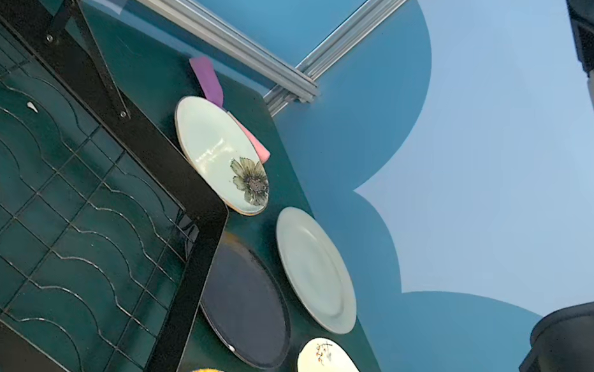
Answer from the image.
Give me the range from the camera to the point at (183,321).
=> roughly 368 millimeters
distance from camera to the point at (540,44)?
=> roughly 827 millimeters
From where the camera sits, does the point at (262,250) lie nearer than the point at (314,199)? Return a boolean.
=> true
